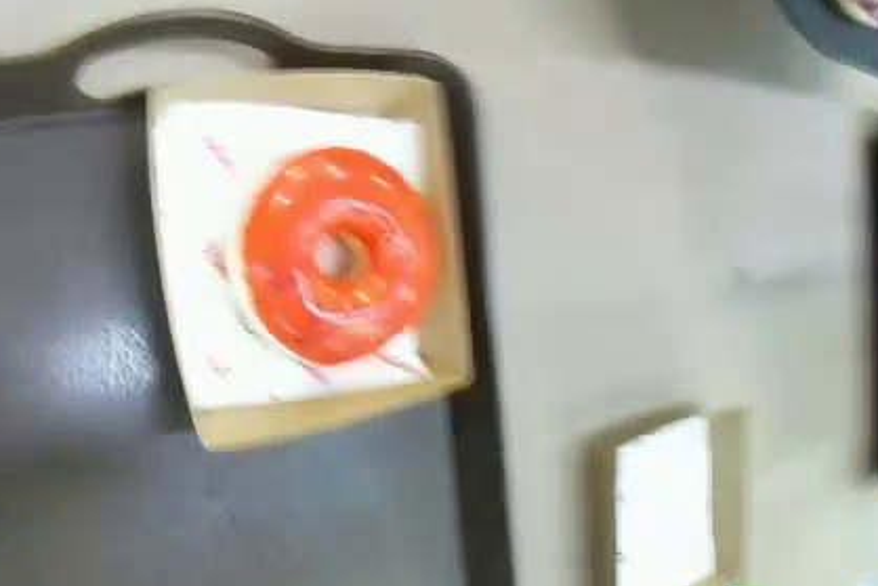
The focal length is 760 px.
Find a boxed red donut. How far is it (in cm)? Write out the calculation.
Location: (305, 190)
Edge pixels: (291, 72), (328, 427)
Apparent span = sqrt((328 - 291)^2 + (427 - 72)^2) = 357 px
Real span ≈ 15.2 cm
Depth = focal length * real span / apparent span = 760 * 15.2 / 357 = 32.4 cm
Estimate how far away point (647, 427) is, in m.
0.496
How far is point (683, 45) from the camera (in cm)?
48.3
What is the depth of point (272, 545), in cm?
33.7
